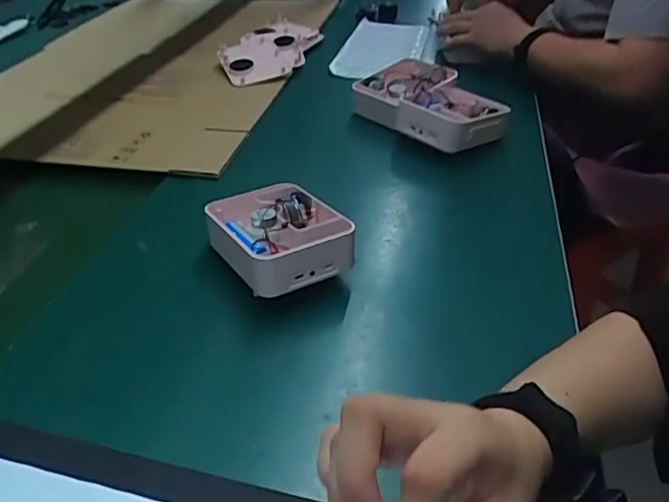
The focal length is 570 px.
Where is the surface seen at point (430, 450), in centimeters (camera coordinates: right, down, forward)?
(3.6, 7.5, 21.9)

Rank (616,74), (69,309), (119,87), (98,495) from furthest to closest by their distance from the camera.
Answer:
(119,87) → (616,74) → (69,309) → (98,495)

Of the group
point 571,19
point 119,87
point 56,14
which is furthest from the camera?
point 56,14

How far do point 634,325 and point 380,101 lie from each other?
18.68 inches

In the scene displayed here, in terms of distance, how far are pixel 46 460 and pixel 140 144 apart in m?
0.467

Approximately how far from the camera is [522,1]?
0.980 m

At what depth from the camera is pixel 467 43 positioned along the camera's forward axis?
0.896 metres

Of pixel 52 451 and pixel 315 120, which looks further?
pixel 315 120

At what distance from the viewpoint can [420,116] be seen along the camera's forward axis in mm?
708

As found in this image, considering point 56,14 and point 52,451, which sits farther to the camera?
point 56,14

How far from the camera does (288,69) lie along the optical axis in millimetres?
895

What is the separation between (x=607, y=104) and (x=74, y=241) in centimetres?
78.0

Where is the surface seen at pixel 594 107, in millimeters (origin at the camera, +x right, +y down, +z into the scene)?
(394, -218, 896)

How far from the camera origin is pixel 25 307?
48.3cm

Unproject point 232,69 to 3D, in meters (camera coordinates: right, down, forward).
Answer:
(-0.158, -0.280, 0.881)

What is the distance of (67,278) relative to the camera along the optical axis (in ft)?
1.661

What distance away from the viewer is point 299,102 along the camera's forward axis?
0.832 meters

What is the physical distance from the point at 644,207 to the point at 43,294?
33.31 inches

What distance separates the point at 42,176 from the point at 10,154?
8.9cm

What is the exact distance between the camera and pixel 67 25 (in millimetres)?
1293

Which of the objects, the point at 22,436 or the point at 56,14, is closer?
the point at 22,436

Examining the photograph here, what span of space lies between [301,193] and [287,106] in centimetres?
30.3

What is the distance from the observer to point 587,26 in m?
0.821
